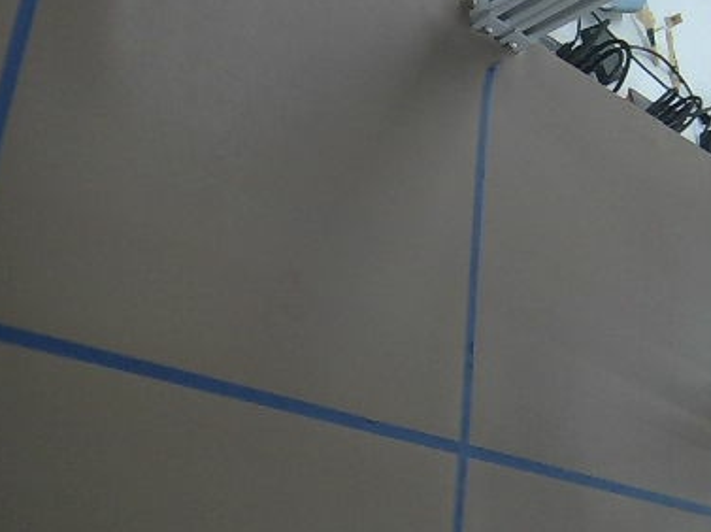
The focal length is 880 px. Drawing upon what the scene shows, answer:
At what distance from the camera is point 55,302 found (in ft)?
1.626

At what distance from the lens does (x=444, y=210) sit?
72.6 centimetres

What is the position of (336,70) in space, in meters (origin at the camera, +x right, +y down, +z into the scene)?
(-0.015, -0.149, 0.680)

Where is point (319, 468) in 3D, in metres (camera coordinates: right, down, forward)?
(-0.024, 0.138, 0.592)

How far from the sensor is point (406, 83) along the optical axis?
727 millimetres

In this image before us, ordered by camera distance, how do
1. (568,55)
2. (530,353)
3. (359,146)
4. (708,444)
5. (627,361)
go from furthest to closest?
(568,55), (708,444), (627,361), (530,353), (359,146)

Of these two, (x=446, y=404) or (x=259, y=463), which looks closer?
(x=259, y=463)

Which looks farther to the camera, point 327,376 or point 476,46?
point 476,46

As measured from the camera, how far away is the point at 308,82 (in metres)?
0.659

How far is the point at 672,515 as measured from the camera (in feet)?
2.777

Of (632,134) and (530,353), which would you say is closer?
(530,353)

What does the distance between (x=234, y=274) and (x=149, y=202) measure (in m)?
0.074

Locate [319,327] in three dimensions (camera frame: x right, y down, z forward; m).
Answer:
(-0.025, 0.043, 0.617)

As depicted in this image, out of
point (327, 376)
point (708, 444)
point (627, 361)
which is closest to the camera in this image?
point (327, 376)

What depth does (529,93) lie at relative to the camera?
83.3cm

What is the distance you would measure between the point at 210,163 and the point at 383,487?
25.9 cm

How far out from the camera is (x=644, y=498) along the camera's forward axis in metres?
0.823

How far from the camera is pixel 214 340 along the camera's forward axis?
0.560 meters

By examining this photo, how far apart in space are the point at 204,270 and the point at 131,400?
100mm

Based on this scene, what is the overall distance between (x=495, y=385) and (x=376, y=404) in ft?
0.425

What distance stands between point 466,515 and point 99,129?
0.392 meters

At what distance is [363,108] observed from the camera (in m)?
0.690

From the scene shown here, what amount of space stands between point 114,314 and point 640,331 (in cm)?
55.2
